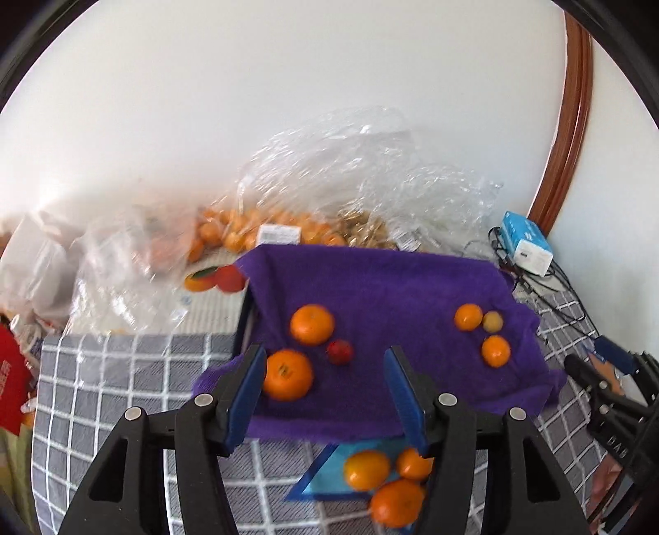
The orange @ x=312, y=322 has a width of 0.041 m.
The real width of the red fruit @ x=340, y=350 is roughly 0.024 m.
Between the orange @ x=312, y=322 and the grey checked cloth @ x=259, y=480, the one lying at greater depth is the orange.
